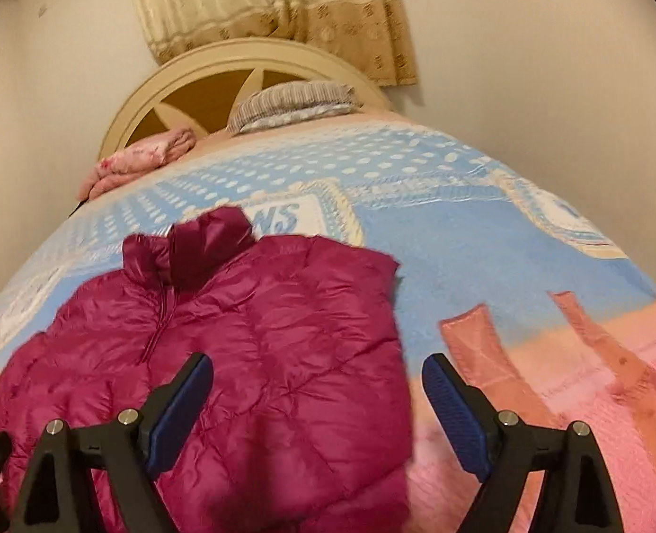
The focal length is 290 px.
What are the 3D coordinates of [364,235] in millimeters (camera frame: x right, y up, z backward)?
(45, 39, -361)

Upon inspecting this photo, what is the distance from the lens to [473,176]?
47.9cm

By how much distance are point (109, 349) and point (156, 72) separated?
66.72 inches

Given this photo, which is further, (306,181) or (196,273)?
(306,181)

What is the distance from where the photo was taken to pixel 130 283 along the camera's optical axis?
0.313 meters

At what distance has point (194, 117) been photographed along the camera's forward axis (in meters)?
1.388

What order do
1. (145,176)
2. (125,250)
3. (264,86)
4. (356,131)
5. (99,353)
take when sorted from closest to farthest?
(99,353) → (125,250) → (356,131) → (145,176) → (264,86)

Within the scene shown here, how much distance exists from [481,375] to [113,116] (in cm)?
210.4

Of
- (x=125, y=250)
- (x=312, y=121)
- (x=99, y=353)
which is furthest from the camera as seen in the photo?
(x=312, y=121)

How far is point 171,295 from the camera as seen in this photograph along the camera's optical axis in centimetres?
30.4

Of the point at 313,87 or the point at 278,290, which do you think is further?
the point at 313,87

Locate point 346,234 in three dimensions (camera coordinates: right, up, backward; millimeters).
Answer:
(23, 41, -369)

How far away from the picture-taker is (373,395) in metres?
0.166

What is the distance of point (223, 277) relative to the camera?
295 millimetres

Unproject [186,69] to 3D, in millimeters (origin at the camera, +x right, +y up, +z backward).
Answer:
(-768, 1107, -1207)

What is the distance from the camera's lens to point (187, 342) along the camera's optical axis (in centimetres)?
24.0

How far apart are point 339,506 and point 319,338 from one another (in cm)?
11.5

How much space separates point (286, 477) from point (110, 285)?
0.338m

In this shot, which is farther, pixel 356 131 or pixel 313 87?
pixel 313 87

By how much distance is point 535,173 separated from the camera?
1261 mm

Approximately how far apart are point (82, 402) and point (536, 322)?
419 mm

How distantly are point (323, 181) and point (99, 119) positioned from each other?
5.980 feet

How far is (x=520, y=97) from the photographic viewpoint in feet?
3.692
